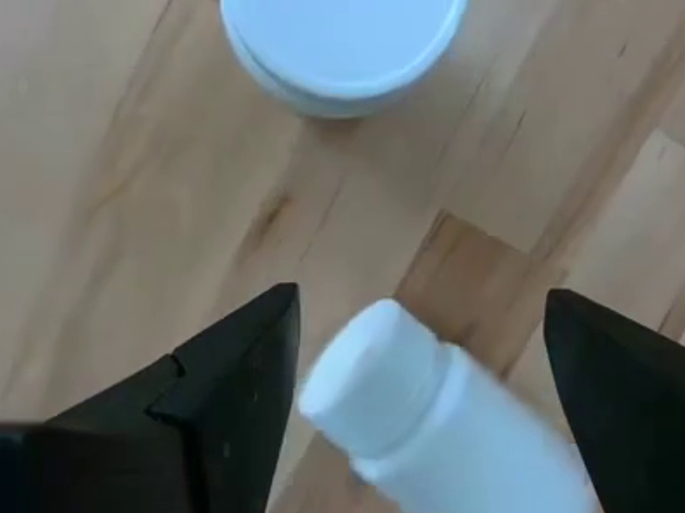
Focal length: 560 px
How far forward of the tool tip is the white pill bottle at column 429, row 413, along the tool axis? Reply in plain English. Looking down the gripper's axis, the fingertips are behind the white pill bottle at column 429, row 413 by 0.9 cm.
